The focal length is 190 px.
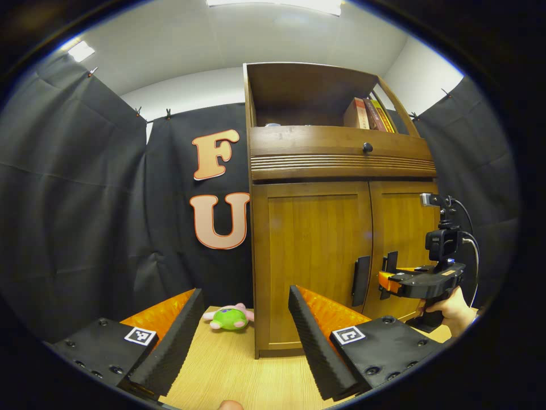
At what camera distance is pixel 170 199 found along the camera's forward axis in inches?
36.00

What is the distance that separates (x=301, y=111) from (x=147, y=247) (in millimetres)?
1178

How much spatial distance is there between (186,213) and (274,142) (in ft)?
2.421

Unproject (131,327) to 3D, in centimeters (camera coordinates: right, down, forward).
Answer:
(-7.2, 7.7, 5.3)

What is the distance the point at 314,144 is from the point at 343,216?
0.199m

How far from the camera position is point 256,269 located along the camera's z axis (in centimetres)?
37.6

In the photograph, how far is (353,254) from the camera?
1.281ft

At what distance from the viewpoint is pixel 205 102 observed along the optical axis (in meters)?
1.102

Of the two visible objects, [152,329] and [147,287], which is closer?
[152,329]

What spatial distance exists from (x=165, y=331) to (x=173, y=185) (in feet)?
3.394

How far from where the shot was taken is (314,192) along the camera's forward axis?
40.0cm

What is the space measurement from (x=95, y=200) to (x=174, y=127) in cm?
77.3

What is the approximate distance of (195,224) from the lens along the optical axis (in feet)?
2.963

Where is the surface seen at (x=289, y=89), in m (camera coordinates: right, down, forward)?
(0.107, -0.624, 0.706)

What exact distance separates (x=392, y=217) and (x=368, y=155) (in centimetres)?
18.3

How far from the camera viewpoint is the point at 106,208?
54.5 centimetres

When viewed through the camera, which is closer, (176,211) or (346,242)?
(346,242)

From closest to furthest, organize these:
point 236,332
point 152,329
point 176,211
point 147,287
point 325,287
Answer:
point 152,329
point 325,287
point 236,332
point 147,287
point 176,211

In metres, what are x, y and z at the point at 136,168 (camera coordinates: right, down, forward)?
(-0.772, -0.248, 0.806)

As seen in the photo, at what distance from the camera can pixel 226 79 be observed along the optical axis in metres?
1.211

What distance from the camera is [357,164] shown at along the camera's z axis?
39.1 centimetres

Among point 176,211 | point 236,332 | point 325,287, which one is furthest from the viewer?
point 176,211
